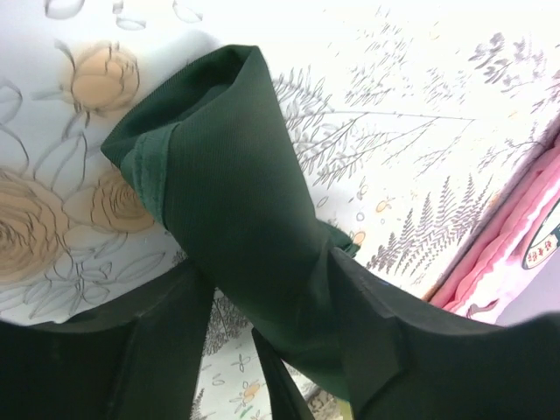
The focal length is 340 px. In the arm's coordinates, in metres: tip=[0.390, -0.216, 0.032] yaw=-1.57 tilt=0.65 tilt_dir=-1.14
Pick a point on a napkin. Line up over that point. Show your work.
Napkin: pixel (232, 184)
Where the gripper would land: (269, 254)
Error right in the image ~ -0.019 m
Error up in the image ~ 0.046 m
Image right, in the arm's axes = (cos(yaw), sin(yaw)) = (cos(-1.57), sin(-1.57)) = (0.001, -1.000)
Image up, in the arm's axes = (-sin(yaw), cos(yaw)) = (1.000, 0.001)
Move = error right * image right + error up * image up = -0.019 * (0.001, -1.000) + 0.046 * (1.000, 0.001) = (0.046, 0.019) m
New position = tip + move = (0.390, -0.216) + (0.046, 0.019) = (0.436, -0.197) m
Distance to move = sqrt(0.046**2 + 0.019**2) = 0.050 m
Lined up before moving (within 0.02 m)? 0.050 >= 0.02, so no
